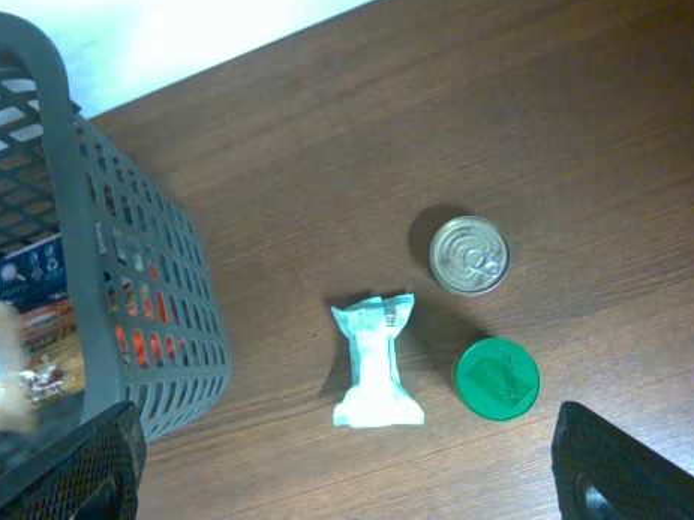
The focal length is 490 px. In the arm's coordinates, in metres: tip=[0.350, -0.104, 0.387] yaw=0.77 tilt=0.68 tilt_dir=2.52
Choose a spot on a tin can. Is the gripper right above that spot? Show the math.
Tin can: pixel (469, 252)
Going straight down, the gripper lands at: (409, 378)
Gap right in the image ≈ 0.061 m
Gap up in the image ≈ 0.118 m
Image right, in the arm's axes = (cos(yaw), sin(yaw)) = (cos(0.77), sin(0.77)) = (0.718, 0.696)
Image up, in the arm's axes = (-sin(yaw), cos(yaw)) = (-0.696, 0.718)
Move = gap right × image right + gap up × image up = 0.061 × (0.718, 0.696) + 0.118 × (-0.696, 0.718) = (-0.038, 0.127) m
New position = tip + move = (0.350, -0.104) + (-0.038, 0.127) = (0.312, 0.023) m
Distance to move = √((-0.038)² + 0.127²) = 0.133 m
Lined up (within 0.02 m)? 0.133 ≥ 0.02, so no
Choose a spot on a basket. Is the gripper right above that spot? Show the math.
Basket: pixel (0, 170)
Going straight down, the gripper lands at: (409, 378)
Gap right in the image ≈ -0.336 m
Gap up in the image ≈ 0.169 m
Image right, in the arm's axes = (cos(yaw), sin(yaw)) = (cos(0.77), sin(0.77)) = (0.718, 0.696)
Image up, in the arm's axes = (-sin(yaw), cos(yaw)) = (-0.696, 0.718)
Move = gap right × image right + gap up × image up = -0.336 × (0.718, 0.696) + 0.169 × (-0.696, 0.718) = (-0.359, -0.113) m
New position = tip + move = (0.350, -0.104) + (-0.359, -0.113) = (-0.009, -0.217) m
Distance to move = √((-0.359)² + (-0.113)²) = 0.376 m
Lined up (within 0.02 m)? 0.376 ≥ 0.02, so no
